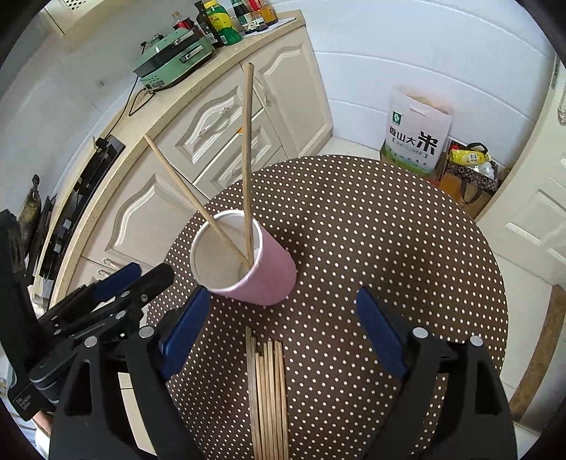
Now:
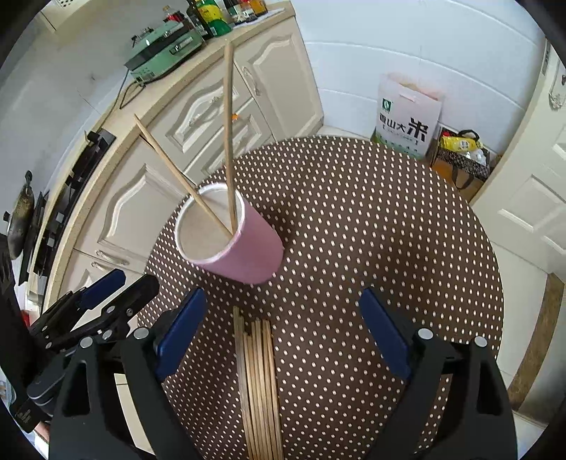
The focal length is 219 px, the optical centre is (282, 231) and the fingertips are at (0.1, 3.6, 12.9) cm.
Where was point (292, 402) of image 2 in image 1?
[300, 418]
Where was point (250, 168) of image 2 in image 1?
[263, 187]
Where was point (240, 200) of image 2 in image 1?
[257, 229]
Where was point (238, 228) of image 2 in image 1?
[256, 259]
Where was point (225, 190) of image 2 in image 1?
[241, 216]
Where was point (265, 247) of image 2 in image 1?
[279, 271]
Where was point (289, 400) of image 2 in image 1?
[298, 417]
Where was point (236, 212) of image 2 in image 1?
[253, 240]
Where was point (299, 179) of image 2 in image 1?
[312, 201]
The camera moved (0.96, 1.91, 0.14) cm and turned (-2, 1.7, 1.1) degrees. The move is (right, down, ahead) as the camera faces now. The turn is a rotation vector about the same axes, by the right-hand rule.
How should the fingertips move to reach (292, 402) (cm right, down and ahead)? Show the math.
Same point in image 1: (300, 418)
Lens distortion: too large to triangulate
Depth by eye ~ 19.6 cm
Right of the camera ~ 1.1 cm
Down from the camera ~ 19.8 cm
From the fingertips = (right, down, depth) - fingertips = (1.1, 19.8, 19.6) - (0.1, 3.6, 12.9) = (1.0, 16.2, 6.7) cm
If I closed now, would that point be between the fingertips? no
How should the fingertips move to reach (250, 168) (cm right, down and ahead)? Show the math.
Same point in image 1: (263, 187)
Lens distortion: too large to triangulate
Depth by eye ~ 34.0 cm
Right of the camera ~ -5.2 cm
Down from the camera ~ -10.1 cm
From the fingertips = (right, down, depth) - fingertips = (-5.2, -10.1, 34.0) - (0.1, 3.6, 12.9) = (-5.3, -13.7, 21.1) cm
If I closed now, would that point be between the fingertips? no
